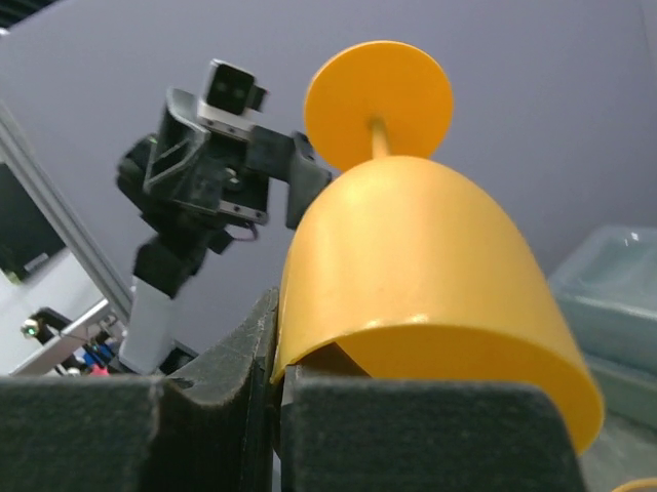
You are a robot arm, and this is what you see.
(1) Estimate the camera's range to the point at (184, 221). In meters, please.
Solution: Approx. 0.449 meters.
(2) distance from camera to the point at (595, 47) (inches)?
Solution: Approx. 30.1 inches.
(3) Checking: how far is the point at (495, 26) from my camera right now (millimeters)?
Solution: Approx. 737 millimeters.
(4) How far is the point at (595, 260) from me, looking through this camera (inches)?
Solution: Approx. 26.0 inches.
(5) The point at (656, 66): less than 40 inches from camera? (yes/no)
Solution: Yes.
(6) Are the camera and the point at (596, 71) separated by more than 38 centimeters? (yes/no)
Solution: Yes.
